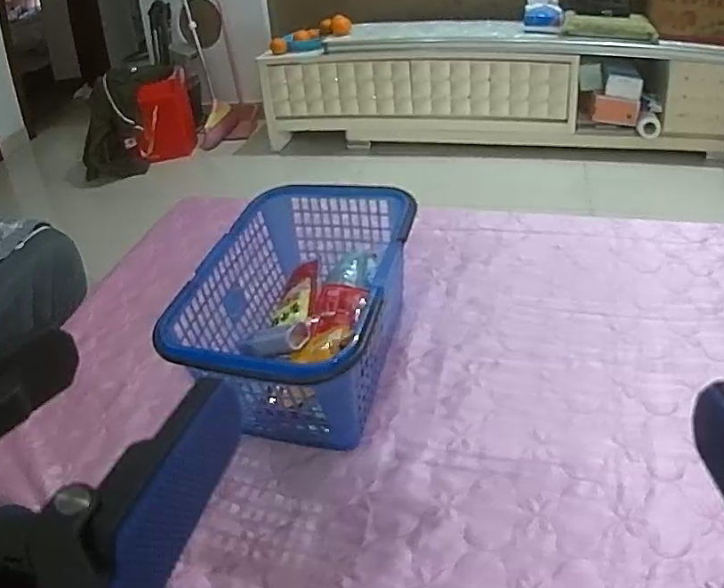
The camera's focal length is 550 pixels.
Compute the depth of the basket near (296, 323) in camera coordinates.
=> 51.2 cm
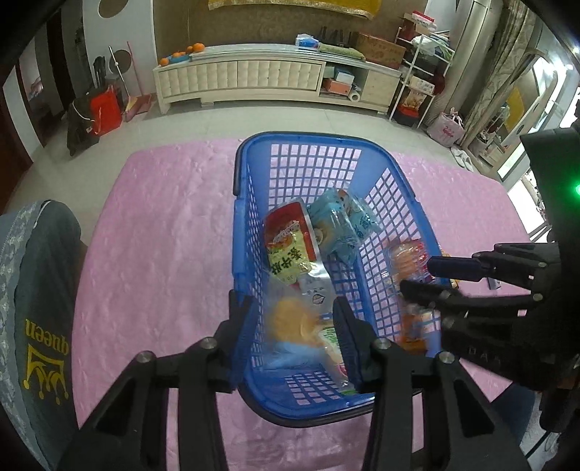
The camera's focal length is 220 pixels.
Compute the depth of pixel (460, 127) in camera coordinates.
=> 122.4 cm
